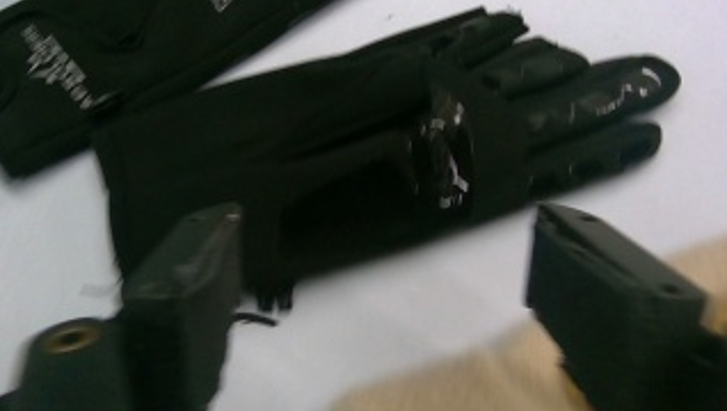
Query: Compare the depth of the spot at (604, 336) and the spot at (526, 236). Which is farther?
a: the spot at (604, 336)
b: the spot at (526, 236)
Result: b
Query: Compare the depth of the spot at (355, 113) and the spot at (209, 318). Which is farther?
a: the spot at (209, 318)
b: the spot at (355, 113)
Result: b
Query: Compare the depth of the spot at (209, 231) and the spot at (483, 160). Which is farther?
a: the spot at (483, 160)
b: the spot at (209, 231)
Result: a
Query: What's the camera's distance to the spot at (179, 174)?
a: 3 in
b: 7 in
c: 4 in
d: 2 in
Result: b
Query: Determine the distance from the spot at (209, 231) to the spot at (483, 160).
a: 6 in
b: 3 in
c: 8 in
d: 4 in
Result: d
